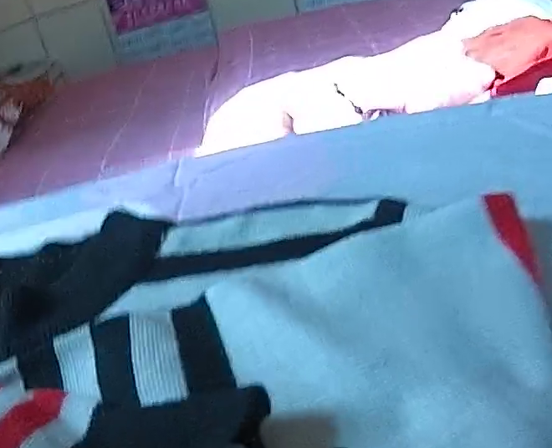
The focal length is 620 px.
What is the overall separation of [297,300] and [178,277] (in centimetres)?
7.3

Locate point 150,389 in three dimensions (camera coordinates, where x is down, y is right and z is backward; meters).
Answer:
(0.059, -0.046, -0.218)

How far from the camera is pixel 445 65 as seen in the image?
47.02 inches

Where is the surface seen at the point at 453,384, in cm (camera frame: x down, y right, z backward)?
(5.0, 5.7, -19.0)

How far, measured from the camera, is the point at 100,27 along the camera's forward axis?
2.388 meters

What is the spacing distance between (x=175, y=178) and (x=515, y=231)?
0.739 feet

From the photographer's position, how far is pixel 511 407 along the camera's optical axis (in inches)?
6.94

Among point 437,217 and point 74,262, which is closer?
point 437,217

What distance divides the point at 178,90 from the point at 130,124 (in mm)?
207

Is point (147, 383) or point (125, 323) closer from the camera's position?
point (147, 383)

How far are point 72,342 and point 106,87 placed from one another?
1.713 metres

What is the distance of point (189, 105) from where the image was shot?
1.477 m

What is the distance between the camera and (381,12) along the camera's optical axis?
1.748m

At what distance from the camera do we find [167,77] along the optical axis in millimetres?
1759

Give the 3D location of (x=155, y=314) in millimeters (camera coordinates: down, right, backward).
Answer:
(38, -52, -262)

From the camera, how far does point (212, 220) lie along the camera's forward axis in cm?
32.4

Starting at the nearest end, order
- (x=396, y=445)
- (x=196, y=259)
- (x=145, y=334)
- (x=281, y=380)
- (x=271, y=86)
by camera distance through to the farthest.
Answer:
(x=396, y=445)
(x=281, y=380)
(x=145, y=334)
(x=196, y=259)
(x=271, y=86)

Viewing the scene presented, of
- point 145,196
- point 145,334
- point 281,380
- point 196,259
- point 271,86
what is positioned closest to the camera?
point 281,380

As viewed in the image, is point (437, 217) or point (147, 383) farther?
point (437, 217)

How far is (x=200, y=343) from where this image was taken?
0.776 feet

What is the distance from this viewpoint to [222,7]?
2.402 m

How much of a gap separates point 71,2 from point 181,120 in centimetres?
129.3

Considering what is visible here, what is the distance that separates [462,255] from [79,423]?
0.536 ft
